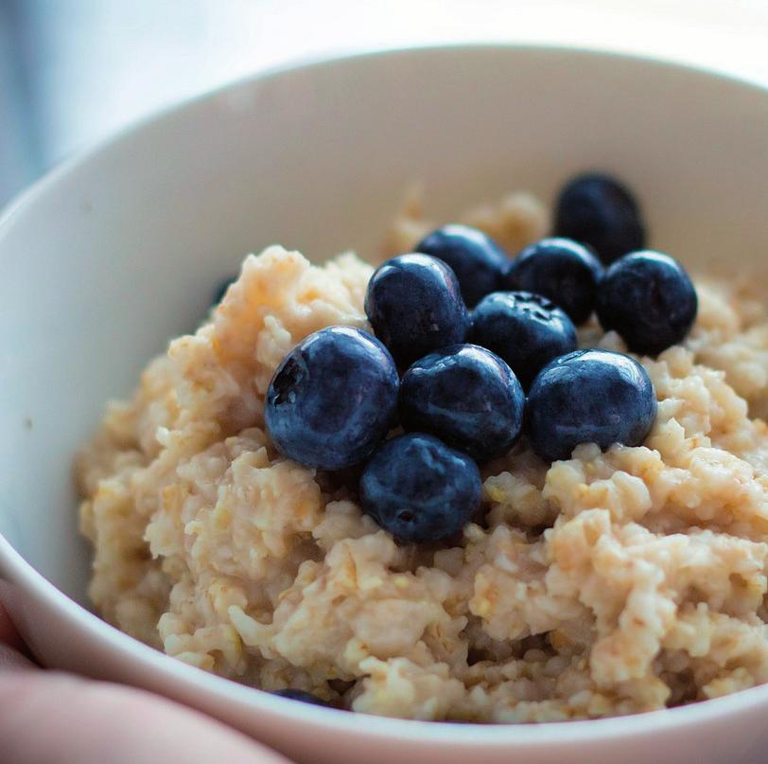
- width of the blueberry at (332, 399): 1.6 cm
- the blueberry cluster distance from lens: 16.7 cm
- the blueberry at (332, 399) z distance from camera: 16.2 cm
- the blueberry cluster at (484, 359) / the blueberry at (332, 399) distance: 1.8 cm
